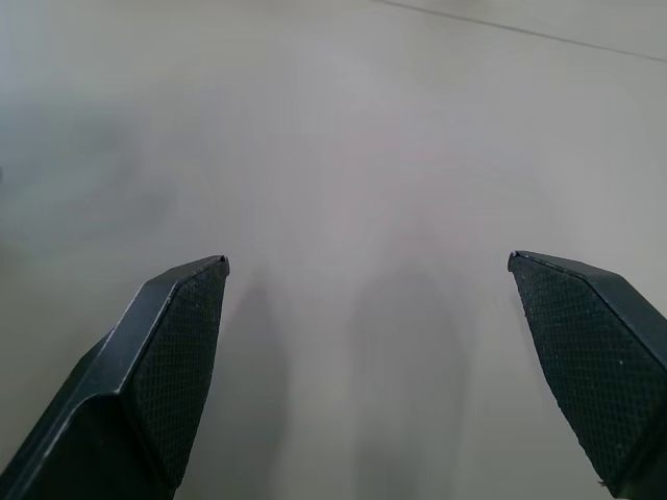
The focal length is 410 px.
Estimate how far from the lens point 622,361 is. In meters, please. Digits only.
0.063
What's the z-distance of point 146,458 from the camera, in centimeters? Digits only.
6.2
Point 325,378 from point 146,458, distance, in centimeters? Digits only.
5.2
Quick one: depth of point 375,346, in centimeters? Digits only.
11.3
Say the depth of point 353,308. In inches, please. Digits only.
4.7
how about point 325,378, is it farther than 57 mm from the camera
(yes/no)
yes
